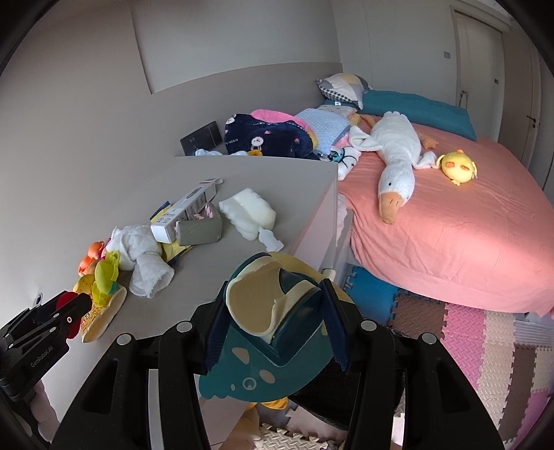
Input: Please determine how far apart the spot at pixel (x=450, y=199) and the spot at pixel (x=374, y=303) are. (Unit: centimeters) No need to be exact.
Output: 59 centimeters
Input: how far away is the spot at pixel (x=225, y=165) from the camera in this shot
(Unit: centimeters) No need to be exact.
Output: 44 centimeters
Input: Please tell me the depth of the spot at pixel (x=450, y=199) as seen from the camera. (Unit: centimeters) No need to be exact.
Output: 65 centimeters
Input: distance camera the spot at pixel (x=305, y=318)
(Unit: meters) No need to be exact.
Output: 0.10 meters
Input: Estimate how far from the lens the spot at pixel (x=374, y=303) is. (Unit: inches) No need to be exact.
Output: 36 inches
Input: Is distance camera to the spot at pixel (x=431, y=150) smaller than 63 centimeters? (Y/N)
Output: N
